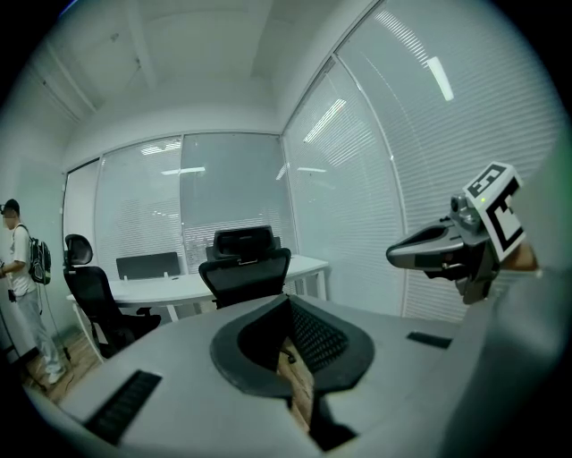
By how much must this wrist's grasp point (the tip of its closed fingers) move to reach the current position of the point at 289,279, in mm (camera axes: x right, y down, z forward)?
(10, 329, 865)

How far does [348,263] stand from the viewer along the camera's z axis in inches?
36.72

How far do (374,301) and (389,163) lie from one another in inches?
32.82

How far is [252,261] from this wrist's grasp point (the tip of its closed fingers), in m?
0.606

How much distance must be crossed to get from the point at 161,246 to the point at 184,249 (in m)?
0.272

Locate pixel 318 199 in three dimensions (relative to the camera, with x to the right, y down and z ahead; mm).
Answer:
(285, -265, 1172)

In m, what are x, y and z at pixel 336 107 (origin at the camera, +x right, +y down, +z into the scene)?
(0.376, -0.916, 0.784)

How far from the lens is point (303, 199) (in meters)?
1.411

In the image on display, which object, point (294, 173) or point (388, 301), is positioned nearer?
point (388, 301)

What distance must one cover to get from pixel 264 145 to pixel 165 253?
1.749m

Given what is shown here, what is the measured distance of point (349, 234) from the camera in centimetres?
89.6

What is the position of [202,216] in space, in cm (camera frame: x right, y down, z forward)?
(-89.7, -13.5, 129.9)

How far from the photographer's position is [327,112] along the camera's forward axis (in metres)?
0.873

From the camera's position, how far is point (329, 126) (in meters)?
0.898

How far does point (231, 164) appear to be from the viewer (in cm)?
143.6

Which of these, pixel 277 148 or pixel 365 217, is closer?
pixel 365 217

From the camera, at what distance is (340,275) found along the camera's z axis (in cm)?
100.9

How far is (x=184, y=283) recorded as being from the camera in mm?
947

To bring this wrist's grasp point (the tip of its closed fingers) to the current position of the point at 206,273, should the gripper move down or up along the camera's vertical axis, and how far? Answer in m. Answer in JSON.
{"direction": "down", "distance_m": 0.180}

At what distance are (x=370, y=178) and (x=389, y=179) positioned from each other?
12.0 centimetres

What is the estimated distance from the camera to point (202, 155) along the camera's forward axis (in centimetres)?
131.6

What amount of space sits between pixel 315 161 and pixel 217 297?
1.293 metres

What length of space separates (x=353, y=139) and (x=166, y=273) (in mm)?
2031

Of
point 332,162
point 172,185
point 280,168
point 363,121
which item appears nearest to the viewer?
point 363,121

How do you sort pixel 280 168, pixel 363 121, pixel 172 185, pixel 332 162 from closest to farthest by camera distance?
pixel 363 121 < pixel 332 162 < pixel 172 185 < pixel 280 168

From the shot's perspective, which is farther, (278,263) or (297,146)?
(297,146)

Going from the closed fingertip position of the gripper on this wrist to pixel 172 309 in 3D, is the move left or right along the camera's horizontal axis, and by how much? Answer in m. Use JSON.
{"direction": "left", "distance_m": 0.769}
